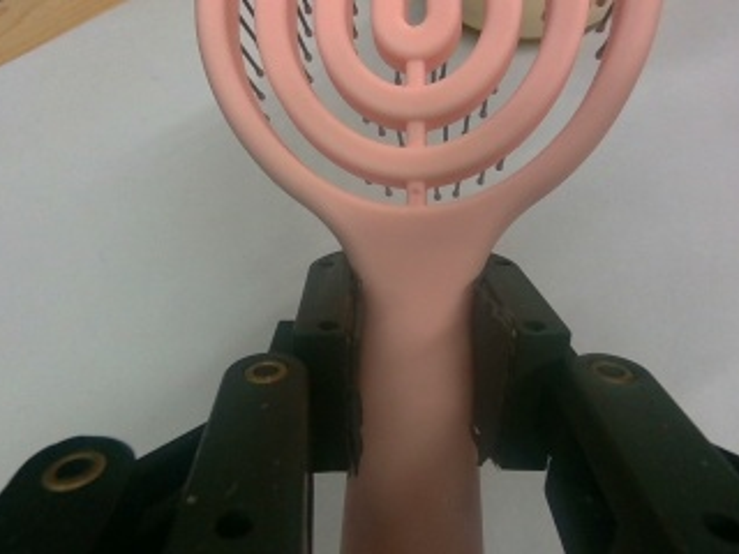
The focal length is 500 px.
Q: How far off is the brush at pixel (416,229) from whoever took this picture?
A: 88 millimeters
B: 155 millimeters
C: 273 millimeters
A: A
Q: From the camera, how far is the spot at (696,111)?
A: 201 millimeters
B: 102 millimeters
C: 393 millimeters
A: A
Q: Is the spot at (128,176) nearer the camera than the spot at (79,432) is?
A: No
B: Yes
A: A
Q: Give me the depth of the spot at (197,347).
A: 87 millimeters
B: 415 millimeters
C: 190 millimeters
D: 908 millimeters
A: C
Q: In this picture, how far from the camera is the spot at (479,324)?
A: 181 millimeters
B: 372 millimeters
C: 88 millimeters
A: C
Q: how far is it the brush at pixel (416,229) to the spot at (79,432)
A: 310 millimeters
B: 163 millimeters
C: 591 millimeters
D: 86 millimeters
A: B
Q: What is the depth value of the spot at (239,372)?
A: 36 millimeters
B: 72 millimeters
A: B
